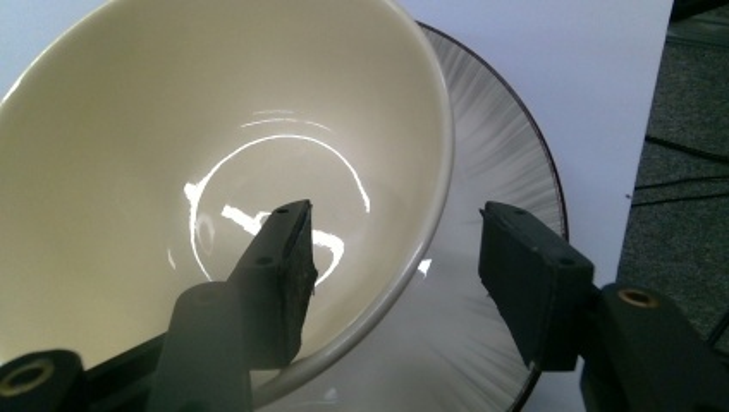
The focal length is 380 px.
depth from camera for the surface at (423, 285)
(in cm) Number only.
13.6
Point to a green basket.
Not visible
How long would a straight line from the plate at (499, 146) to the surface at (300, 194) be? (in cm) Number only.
7.8
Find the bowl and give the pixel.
(172, 129)
